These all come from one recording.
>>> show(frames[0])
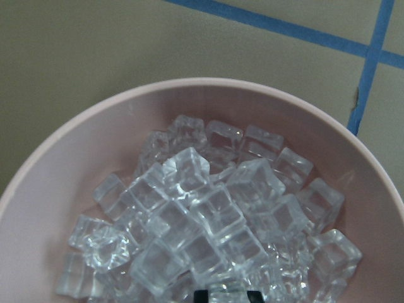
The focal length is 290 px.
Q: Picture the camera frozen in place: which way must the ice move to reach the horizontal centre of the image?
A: left
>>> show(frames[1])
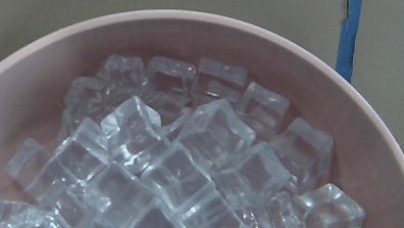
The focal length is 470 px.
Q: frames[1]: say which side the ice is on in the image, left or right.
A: right
